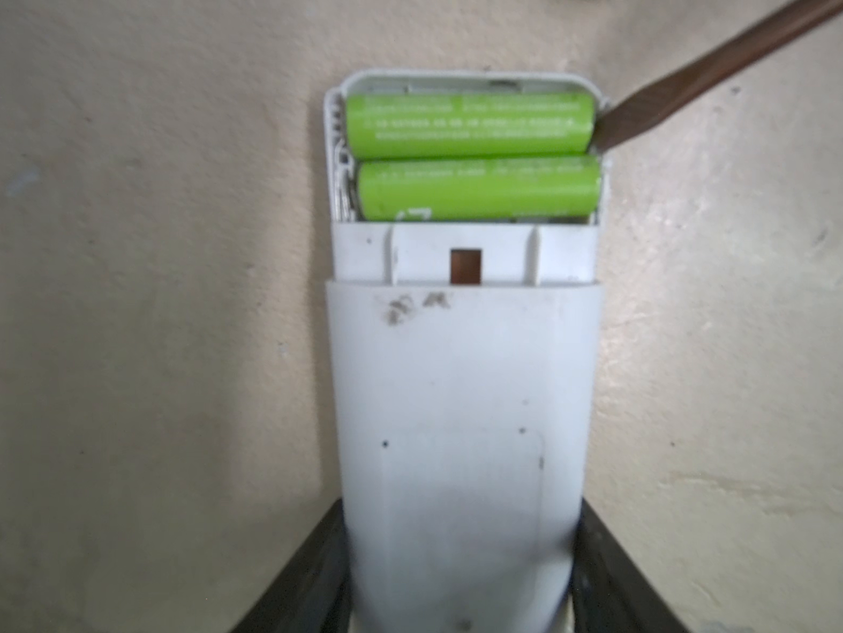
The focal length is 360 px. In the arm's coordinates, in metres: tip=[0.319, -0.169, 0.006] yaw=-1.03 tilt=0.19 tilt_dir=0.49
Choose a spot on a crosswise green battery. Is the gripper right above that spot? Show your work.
Crosswise green battery: pixel (540, 186)
Where the gripper would land: (454, 518)
Error right in the image ≈ 0.015 m
Error up in the image ≈ 0.077 m
Image right, in the arm's axes = (cos(yaw), sin(yaw)) = (cos(-1.03), sin(-1.03)) = (0.515, -0.857)
Image up, in the arm's axes = (-sin(yaw), cos(yaw)) = (0.857, 0.515)
Move = error right · image right + error up · image up = 0.015 · (0.515, -0.857) + 0.077 · (0.857, 0.515) = (0.074, 0.027) m
New position = tip + move = (0.319, -0.169) + (0.074, 0.027) = (0.393, -0.142) m
Length of the move = √(0.074² + 0.027²) = 0.079 m
Lined up (within 0.02 m)? 0.079 ≥ 0.02, so no
